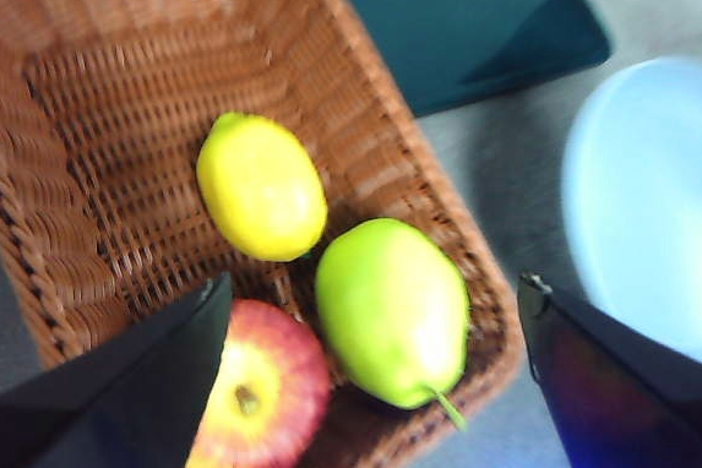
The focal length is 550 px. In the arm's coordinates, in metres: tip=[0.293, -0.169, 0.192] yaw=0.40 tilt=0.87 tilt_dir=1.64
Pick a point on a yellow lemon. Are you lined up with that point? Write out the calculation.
Yellow lemon: pixel (260, 186)
Where the gripper would land if lowered straight down: (285, 353)
Gap right in the picture ≈ -0.015 m
Gap up in the picture ≈ 0.073 m
Picture right, in the arm's axes = (cos(yaw), sin(yaw)) = (cos(0.40), sin(0.40)) = (0.921, 0.389)
Picture up, in the arm's axes = (-sin(yaw), cos(yaw)) = (-0.389, 0.921)
Move = gap right × picture right + gap up × picture up = -0.015 × (0.921, 0.389) + 0.073 × (-0.389, 0.921) = (-0.042, 0.061) m
New position = tip + move = (0.293, -0.169) + (-0.042, 0.061) = (0.251, -0.108) m
Distance to move = √((-0.042)² + 0.061²) = 0.074 m
Lined up (within 0.02 m)? 0.074 ≥ 0.02, so no
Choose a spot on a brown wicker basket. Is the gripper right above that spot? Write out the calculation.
Brown wicker basket: pixel (87, 55)
Where the gripper would land if lowered straight down: (285, 353)
Gap right in the picture ≈ -0.106 m
Gap up in the picture ≈ 0.158 m
Picture right, in the arm's axes = (cos(yaw), sin(yaw)) = (cos(0.40), sin(0.40)) = (0.921, 0.389)
Picture up, in the arm's axes = (-sin(yaw), cos(yaw)) = (-0.389, 0.921)
Move = gap right × picture right + gap up × picture up = -0.106 × (0.921, 0.389) + 0.158 × (-0.389, 0.921) = (-0.159, 0.104) m
New position = tip + move = (0.293, -0.169) + (-0.159, 0.104) = (0.134, -0.065) m
Distance to move = √((-0.159)² + 0.104²) = 0.190 m
Lined up (within 0.02 m)? 0.190 ≥ 0.02, so no
